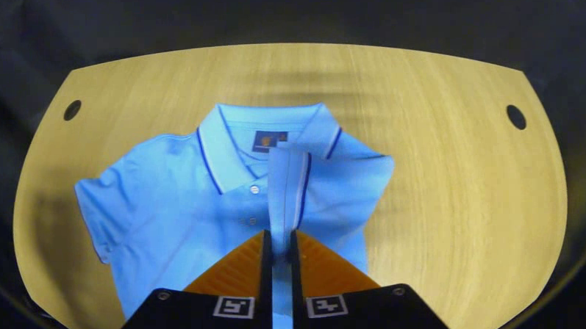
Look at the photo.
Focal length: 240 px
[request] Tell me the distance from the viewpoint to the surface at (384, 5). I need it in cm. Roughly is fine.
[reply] 24 cm
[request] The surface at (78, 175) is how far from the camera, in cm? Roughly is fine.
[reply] 25 cm
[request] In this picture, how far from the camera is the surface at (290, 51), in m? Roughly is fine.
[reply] 0.34 m
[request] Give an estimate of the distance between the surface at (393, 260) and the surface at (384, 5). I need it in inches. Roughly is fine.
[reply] 14 in
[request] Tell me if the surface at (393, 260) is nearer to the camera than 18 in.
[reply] yes
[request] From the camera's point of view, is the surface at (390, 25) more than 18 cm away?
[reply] yes
